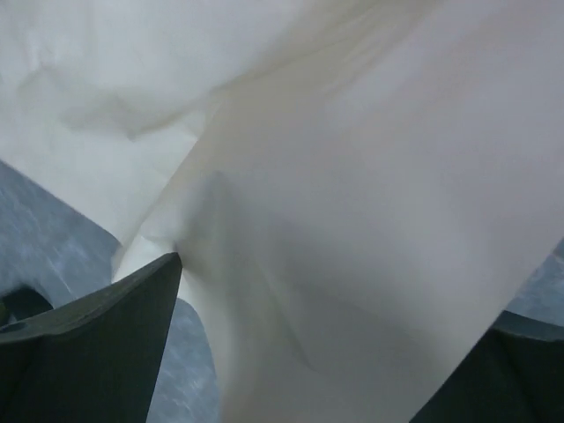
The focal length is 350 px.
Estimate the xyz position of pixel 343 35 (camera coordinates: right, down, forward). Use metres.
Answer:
(0.037, -0.104, 0.202)

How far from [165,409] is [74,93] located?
25.0 centimetres

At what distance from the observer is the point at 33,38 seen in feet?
0.748

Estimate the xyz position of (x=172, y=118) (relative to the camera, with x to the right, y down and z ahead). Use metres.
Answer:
(-0.072, -0.062, 0.228)

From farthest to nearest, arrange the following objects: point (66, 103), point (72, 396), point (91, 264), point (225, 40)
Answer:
1. point (91, 264)
2. point (66, 103)
3. point (225, 40)
4. point (72, 396)

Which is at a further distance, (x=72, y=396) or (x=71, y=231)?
(x=71, y=231)

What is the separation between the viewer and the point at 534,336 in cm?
6.0

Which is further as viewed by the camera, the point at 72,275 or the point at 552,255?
the point at 72,275

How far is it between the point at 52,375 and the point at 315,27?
21.0cm

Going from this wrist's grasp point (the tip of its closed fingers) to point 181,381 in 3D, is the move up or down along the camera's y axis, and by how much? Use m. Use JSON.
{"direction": "down", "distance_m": 0.112}

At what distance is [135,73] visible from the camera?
0.227m

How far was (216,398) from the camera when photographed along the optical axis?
0.269 m

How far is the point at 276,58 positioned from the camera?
212 mm

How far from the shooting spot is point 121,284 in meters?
0.107

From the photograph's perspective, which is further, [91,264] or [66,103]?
[91,264]

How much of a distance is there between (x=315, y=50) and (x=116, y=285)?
17.2cm

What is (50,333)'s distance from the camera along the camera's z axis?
2.68 inches

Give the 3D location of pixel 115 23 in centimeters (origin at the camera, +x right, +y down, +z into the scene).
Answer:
(-10.7, -12.2, 22.0)

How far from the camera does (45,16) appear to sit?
0.734ft

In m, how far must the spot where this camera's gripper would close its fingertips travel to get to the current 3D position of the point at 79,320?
0.083

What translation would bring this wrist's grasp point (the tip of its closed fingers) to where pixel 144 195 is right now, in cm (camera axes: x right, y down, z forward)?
(-9.4, -3.3, 9.2)

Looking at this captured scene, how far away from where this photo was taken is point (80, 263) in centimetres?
26.0

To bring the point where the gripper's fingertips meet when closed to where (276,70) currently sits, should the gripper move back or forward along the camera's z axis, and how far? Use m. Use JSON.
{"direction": "forward", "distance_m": 0.063}

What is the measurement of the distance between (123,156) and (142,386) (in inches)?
6.82

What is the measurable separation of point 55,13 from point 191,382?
0.278m

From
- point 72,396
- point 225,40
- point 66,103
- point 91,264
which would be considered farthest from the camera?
point 91,264
